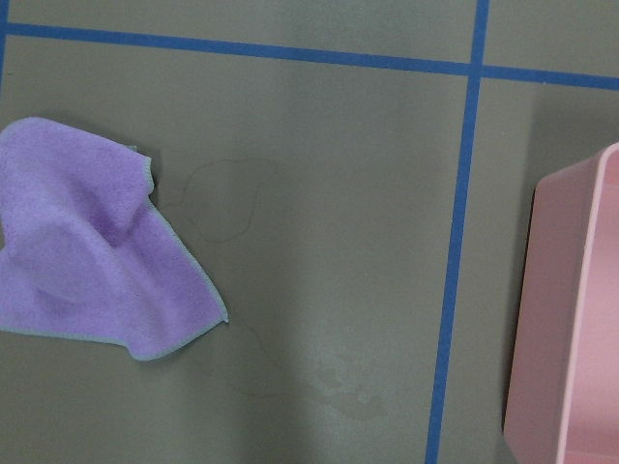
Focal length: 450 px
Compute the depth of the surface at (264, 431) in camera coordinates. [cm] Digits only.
37.5
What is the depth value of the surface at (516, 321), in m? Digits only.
0.367
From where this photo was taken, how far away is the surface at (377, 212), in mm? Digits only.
369
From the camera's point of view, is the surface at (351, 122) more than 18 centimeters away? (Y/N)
Y
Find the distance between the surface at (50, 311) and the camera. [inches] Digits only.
14.9
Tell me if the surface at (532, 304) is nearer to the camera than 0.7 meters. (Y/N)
Y
